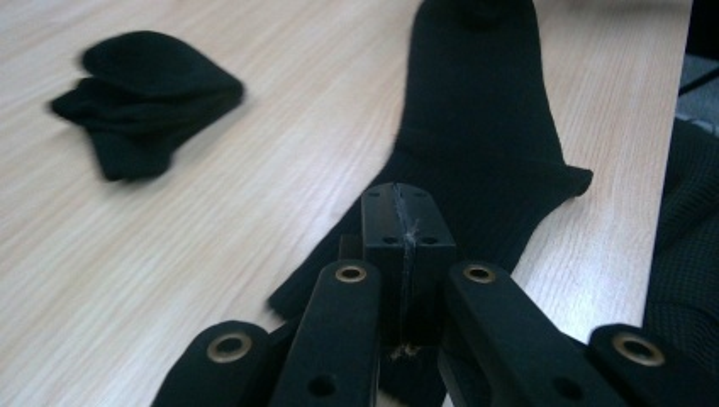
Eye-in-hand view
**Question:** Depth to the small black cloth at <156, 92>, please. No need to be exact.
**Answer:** It's about 7 inches away.

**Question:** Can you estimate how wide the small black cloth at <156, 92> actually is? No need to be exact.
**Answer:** Maybe 3 inches.

